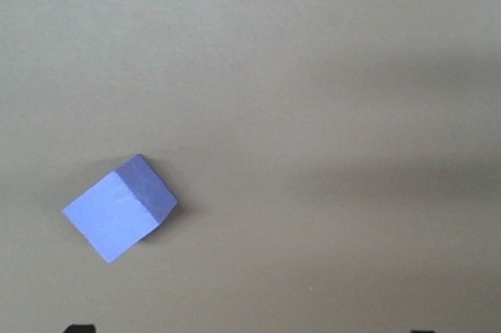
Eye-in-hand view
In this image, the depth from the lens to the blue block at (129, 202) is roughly 17.0 inches.
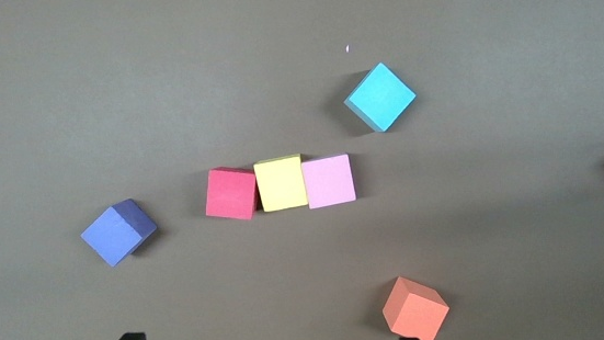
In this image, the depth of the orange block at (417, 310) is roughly 22.3 inches.
